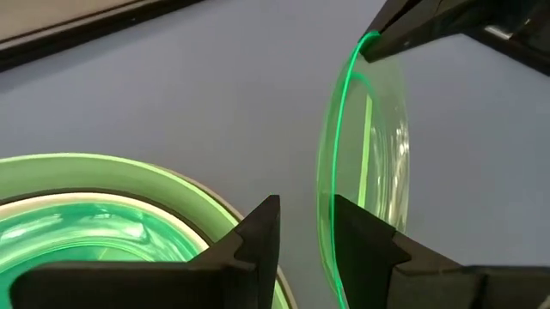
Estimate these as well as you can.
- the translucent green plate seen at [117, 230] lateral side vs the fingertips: Left.
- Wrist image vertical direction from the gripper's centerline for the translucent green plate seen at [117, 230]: Down.
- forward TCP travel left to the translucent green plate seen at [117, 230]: 33 mm.
